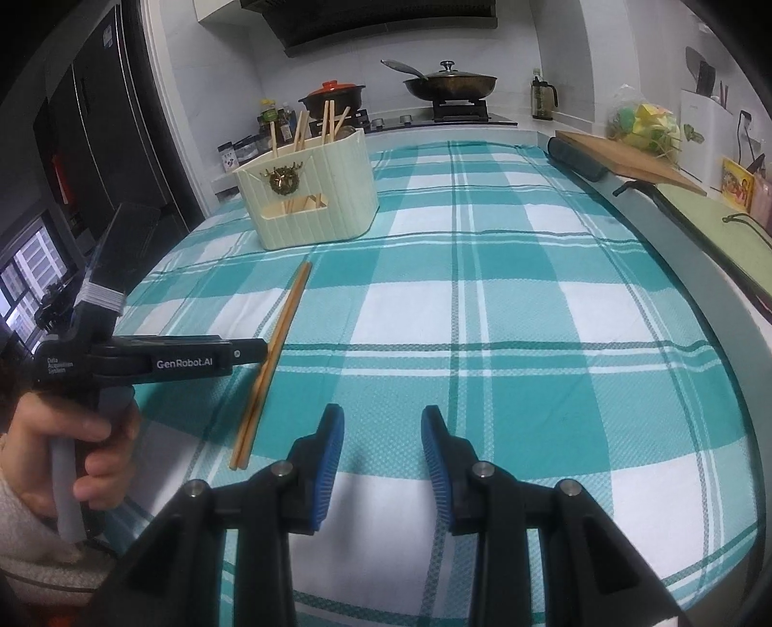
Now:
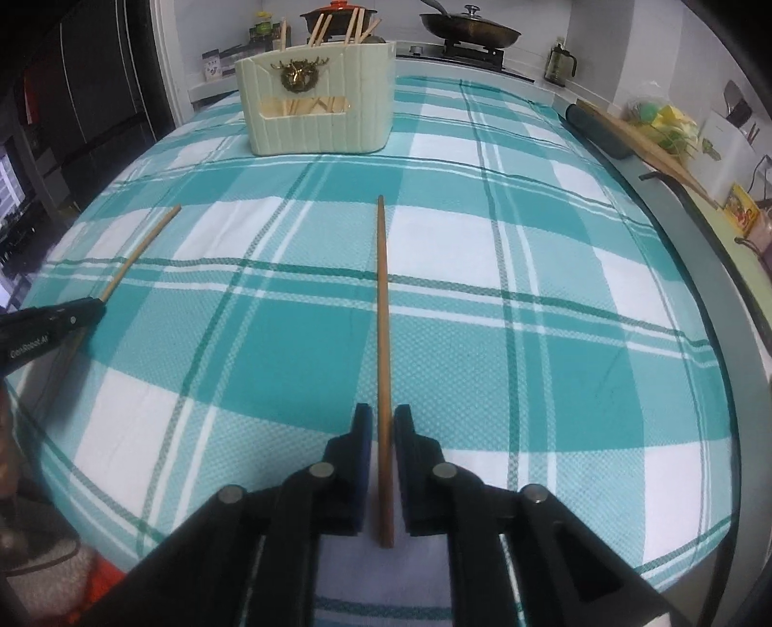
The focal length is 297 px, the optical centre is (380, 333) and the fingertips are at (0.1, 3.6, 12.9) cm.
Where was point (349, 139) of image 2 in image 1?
[335, 228]
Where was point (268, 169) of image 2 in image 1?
[275, 263]
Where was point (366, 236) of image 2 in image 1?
[342, 315]
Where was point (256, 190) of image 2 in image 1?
[264, 282]
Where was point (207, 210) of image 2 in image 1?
[228, 301]
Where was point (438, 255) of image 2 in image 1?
[398, 322]
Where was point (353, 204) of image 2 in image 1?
[336, 288]
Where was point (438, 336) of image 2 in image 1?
[388, 390]
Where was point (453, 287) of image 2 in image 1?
[407, 347]
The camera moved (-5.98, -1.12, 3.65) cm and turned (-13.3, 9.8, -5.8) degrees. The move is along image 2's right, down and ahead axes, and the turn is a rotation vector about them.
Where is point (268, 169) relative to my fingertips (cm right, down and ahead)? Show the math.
Match in image 1: (275, 263)
Lens distortion: too large to triangulate
Depth by eye ≈ 25.4 cm
Right of the camera ≈ -11.4 cm
Down from the camera ≈ -16.8 cm
From the fingertips = (right, down, depth) - fingertips = (-11.4, -16.8, 25.4) - (0.1, 3.6, 12.9) = (-11.5, -20.4, 12.5) cm
Between the fingers? no
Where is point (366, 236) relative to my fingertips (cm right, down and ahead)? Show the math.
Match in image 1: (342, 315)
Lens distortion: small
Corrected for the turn = (342, 315) rotated by (13.3, -9.8, 5.8) degrees = (291, 234)
Shift in x = 291 - 366 = -75 px
Pixels from centre = 291 - 380 = -89 px
Depth = (focal length * move right - pixels from centre * move ahead) / shift = (297 * (-5.98) - (-89) * 3.65) / (-75) = (-1776.06 - (-324.85)) / (-75) = -1451.21 / (-75) = 19.3 cm
Right of the camera ≈ -1.0 cm
Down from the camera ≈ -6.6 cm
From the fingertips = (right, down, depth) - fingertips = (-1.0, -6.6, 19.3) - (0.1, 3.6, 12.9) = (-1.1, -10.2, 6.4) cm
Between the fingers? no
